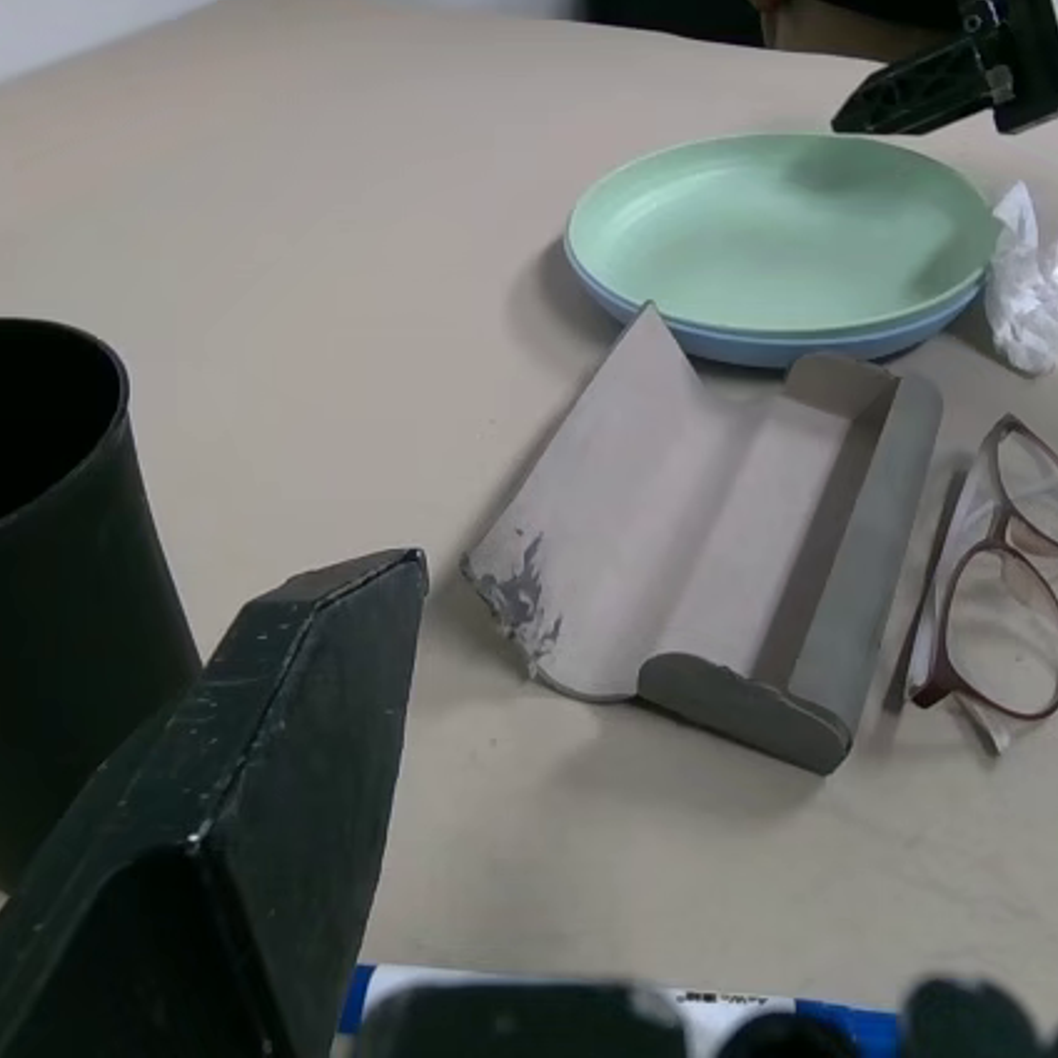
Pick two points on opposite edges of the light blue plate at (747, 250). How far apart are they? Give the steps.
True size: about 18.0 cm
Edge pixels: (565, 250), (989, 250)
Apparent size = 989 - 565 = 424 px
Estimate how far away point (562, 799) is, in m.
0.24
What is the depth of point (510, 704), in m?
0.26
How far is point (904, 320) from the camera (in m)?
0.38
